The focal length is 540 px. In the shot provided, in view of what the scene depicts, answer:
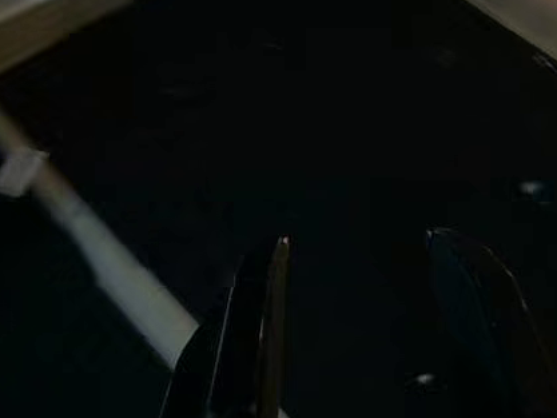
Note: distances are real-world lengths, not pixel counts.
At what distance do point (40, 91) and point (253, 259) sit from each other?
98.1cm

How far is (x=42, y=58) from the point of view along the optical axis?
3.266ft

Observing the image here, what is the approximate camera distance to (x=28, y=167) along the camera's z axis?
885 millimetres

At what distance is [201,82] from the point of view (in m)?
0.973

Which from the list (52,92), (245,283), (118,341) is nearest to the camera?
(245,283)

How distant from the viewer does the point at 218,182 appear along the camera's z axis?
0.880 m

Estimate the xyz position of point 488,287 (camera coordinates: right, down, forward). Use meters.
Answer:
(0.032, 0.012, 0.082)

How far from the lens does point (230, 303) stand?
85 mm

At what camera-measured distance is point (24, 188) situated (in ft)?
2.865

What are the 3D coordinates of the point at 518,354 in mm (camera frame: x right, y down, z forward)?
(32, 19, 71)

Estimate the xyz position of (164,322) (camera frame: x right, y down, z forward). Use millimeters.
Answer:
(-156, 156, 774)

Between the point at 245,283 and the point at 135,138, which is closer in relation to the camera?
the point at 245,283

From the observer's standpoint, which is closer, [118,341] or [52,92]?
[118,341]

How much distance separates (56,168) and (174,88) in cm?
23.8

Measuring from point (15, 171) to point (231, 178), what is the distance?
0.341 meters

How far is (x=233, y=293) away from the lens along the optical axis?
0.091m

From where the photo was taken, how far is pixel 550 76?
3.279ft

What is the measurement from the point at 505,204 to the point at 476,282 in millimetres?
850

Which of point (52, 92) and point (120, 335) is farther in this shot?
point (52, 92)

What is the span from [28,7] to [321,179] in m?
0.586

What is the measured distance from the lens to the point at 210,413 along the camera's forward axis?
6.8 cm

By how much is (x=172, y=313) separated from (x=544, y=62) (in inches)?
32.69

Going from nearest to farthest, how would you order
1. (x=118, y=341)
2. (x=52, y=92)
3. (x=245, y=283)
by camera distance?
1. (x=245, y=283)
2. (x=118, y=341)
3. (x=52, y=92)
